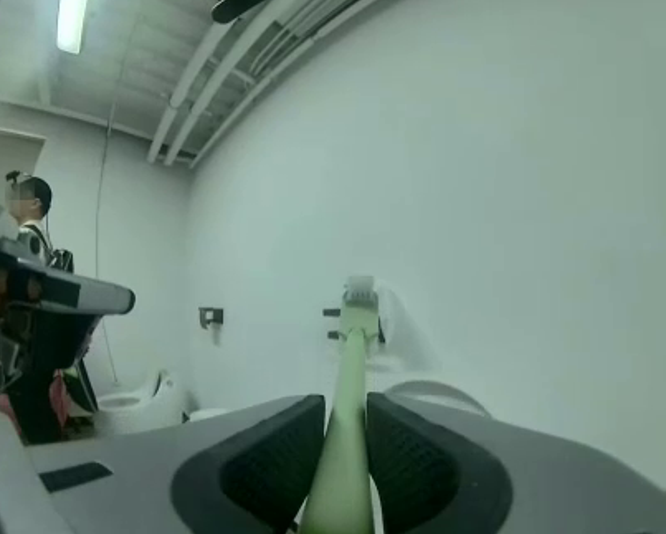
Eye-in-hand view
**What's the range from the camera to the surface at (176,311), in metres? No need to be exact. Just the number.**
2.20

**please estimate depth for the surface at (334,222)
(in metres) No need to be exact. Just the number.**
0.92

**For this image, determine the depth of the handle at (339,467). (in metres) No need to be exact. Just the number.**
0.09

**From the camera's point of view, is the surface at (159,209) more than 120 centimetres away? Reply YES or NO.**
YES

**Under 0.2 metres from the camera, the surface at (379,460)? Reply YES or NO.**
YES

